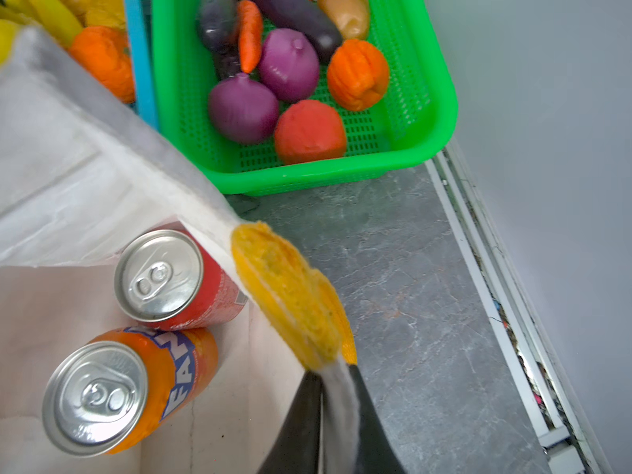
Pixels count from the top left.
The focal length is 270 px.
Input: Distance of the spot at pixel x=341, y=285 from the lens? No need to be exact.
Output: About 29 cm from the camera.
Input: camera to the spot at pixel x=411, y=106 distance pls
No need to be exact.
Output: 28 cm.
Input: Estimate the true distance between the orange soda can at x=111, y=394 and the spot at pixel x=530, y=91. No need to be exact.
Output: About 41 cm apart.
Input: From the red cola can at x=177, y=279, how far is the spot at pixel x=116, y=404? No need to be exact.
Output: approx 6 cm
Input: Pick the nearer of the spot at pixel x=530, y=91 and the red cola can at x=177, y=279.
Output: The red cola can at x=177, y=279, by the look of it.
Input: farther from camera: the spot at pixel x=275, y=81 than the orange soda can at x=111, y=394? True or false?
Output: True
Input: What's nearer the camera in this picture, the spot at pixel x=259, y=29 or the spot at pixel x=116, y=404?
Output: The spot at pixel x=116, y=404 is closest.
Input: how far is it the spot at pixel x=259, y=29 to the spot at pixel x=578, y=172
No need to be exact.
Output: 37 cm or so.
